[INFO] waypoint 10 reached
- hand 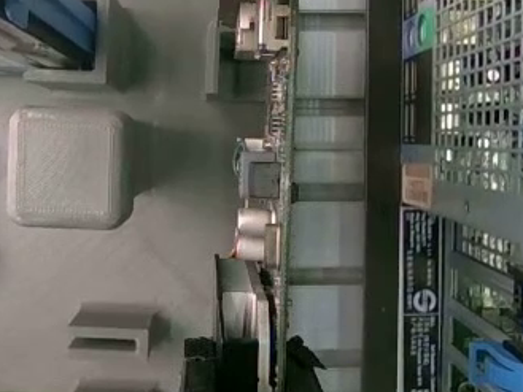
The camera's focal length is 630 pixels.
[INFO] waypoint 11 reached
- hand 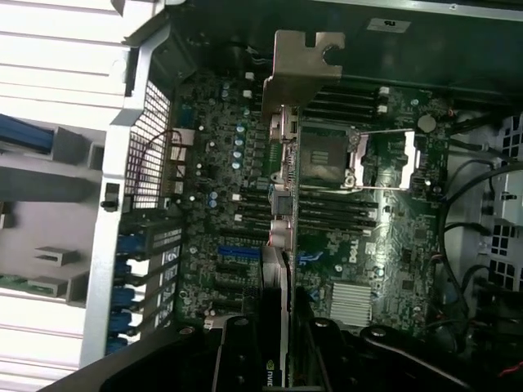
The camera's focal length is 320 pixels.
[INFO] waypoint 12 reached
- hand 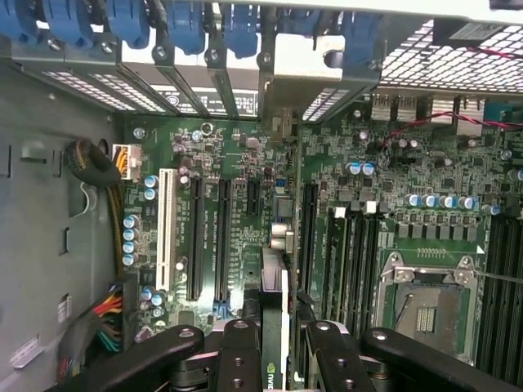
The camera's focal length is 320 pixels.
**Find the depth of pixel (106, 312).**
It's roughly 20.3cm from the lens.

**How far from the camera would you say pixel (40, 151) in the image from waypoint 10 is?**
I'd estimate 14.5cm.

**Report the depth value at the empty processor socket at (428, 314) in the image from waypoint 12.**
Looks like 24.3cm.

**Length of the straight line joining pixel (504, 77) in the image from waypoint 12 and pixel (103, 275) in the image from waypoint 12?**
Close to 27.1cm.

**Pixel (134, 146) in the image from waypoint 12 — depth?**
It's roughly 21.9cm from the lens.

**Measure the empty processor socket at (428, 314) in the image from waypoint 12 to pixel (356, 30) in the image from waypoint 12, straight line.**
Straight line: 22.0cm.

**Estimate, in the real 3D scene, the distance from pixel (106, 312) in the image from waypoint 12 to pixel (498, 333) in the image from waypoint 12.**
About 28.6cm, straight-line.

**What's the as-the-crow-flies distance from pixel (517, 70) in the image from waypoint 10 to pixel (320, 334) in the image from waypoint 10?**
16.8cm or so.

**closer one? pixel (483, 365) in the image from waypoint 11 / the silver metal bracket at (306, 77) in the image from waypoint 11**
The silver metal bracket at (306, 77) in the image from waypoint 11 is closer.

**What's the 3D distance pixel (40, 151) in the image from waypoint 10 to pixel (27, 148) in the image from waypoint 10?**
Roughly 0.3cm.

